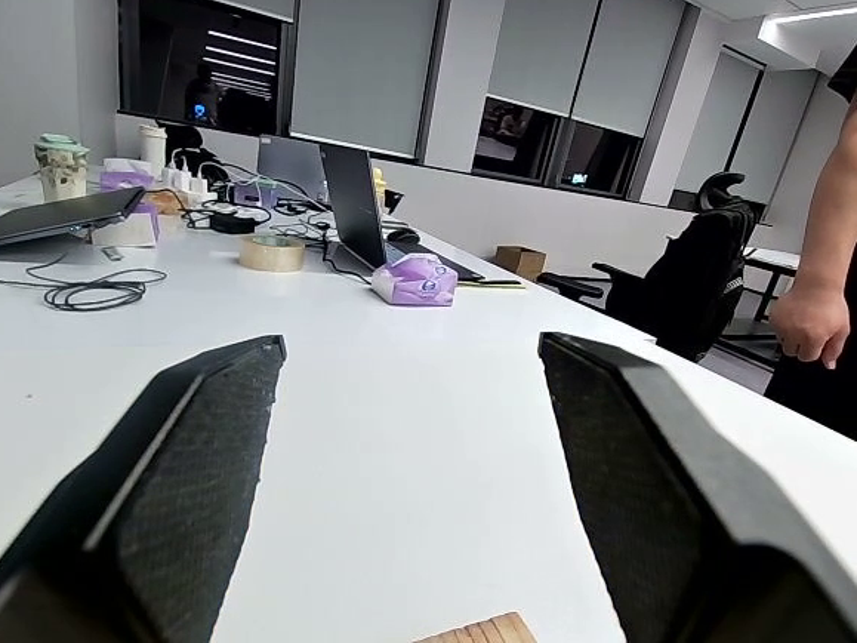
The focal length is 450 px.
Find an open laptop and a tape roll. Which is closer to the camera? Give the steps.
Open laptop: at (351, 206), depth ~ 94.3 cm
Tape roll: at (270, 251), depth ~ 77.1 cm
Comparison: 77.1 < 94.3
Closer: tape roll
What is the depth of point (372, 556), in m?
0.259
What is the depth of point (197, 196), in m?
1.199
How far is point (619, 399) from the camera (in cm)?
6.7
